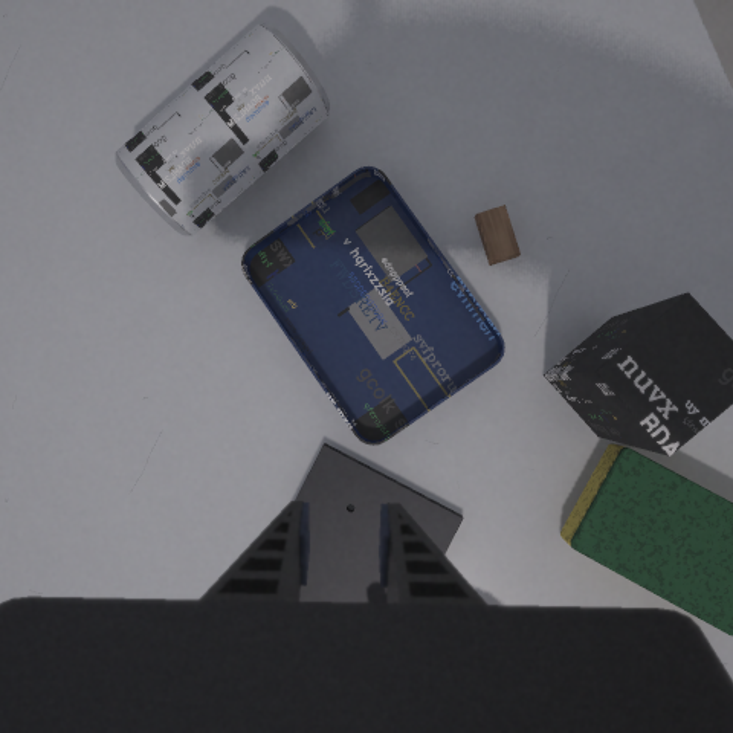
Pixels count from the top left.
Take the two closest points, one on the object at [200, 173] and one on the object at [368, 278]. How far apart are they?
28 millimeters
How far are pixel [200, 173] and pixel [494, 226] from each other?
181 millimeters
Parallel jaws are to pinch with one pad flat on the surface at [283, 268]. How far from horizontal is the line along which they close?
90 deg
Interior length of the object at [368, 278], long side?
147 millimeters
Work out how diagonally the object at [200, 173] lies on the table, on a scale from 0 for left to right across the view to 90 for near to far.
41 deg
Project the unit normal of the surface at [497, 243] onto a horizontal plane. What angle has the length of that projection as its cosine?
89 deg
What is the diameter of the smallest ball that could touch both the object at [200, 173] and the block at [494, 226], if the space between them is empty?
110 millimeters
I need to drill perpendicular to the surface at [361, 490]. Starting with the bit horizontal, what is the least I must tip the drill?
90 deg
